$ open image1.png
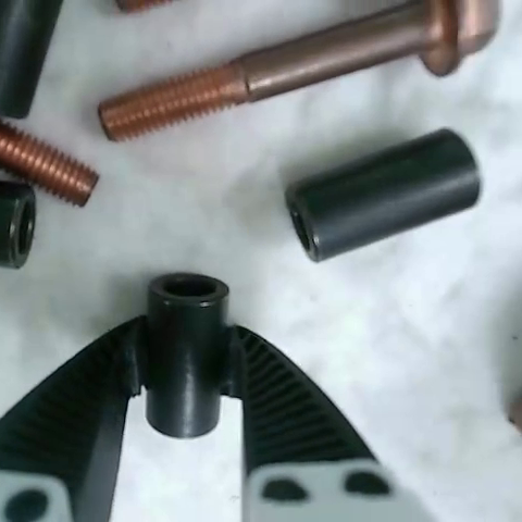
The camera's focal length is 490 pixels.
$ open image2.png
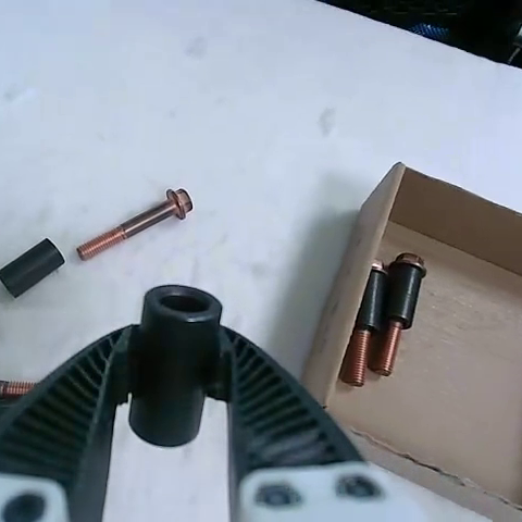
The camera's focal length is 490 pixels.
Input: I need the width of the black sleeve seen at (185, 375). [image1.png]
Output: 0.8 in
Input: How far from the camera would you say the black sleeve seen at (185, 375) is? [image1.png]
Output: The camera is 4.9 in from the black sleeve seen at (185, 375).
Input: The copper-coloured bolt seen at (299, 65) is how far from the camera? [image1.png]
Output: Around 4.4 in.
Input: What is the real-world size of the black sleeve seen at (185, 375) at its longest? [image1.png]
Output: It's 1.7 in long.
